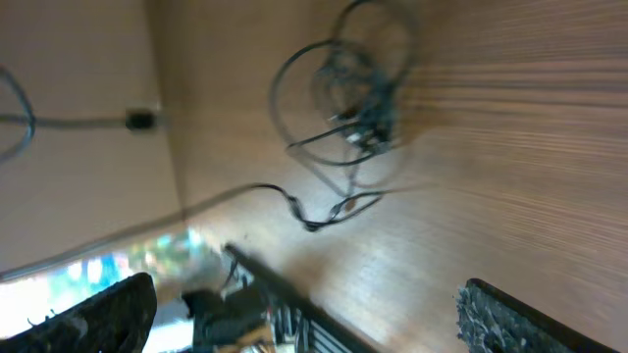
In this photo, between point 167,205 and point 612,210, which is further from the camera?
point 167,205

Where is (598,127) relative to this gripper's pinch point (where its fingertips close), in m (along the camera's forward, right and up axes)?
(0.103, 0.180, 0.065)

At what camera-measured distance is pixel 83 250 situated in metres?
0.887

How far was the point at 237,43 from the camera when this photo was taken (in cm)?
52.3

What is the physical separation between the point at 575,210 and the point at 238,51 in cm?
48.9

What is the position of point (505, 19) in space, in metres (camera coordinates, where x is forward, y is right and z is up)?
(0.223, 0.138, 0.111)

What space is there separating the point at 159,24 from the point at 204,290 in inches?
26.66

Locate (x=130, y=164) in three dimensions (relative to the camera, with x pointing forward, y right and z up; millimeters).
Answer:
(922, -527, 35)

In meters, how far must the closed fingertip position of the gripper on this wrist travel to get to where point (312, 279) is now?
0.428

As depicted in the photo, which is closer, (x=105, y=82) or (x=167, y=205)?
(x=105, y=82)

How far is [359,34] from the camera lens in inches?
12.85

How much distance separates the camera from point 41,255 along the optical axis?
0.829m

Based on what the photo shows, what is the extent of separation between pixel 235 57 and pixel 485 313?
0.546m

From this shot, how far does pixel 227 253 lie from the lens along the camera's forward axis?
727mm

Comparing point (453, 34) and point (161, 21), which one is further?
point (161, 21)

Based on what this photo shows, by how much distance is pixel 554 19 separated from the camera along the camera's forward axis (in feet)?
0.666

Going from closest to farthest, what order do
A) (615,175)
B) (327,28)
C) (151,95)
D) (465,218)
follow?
(615,175) < (465,218) < (327,28) < (151,95)

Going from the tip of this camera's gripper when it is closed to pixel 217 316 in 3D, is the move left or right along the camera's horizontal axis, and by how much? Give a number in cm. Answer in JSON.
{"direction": "left", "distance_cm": 15.3}

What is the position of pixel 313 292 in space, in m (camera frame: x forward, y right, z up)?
(0.509, 0.004, -0.186)

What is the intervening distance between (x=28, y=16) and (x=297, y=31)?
746mm

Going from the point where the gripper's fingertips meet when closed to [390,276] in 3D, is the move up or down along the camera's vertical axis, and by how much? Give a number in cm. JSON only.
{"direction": "down", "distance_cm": 8.1}

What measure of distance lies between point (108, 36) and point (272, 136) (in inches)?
25.84

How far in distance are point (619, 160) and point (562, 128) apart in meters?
0.035

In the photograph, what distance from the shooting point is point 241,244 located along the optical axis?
2.293 ft

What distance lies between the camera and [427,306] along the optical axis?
13.21 inches

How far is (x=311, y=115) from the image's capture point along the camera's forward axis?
0.415 m

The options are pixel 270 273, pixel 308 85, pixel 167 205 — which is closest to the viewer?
pixel 308 85
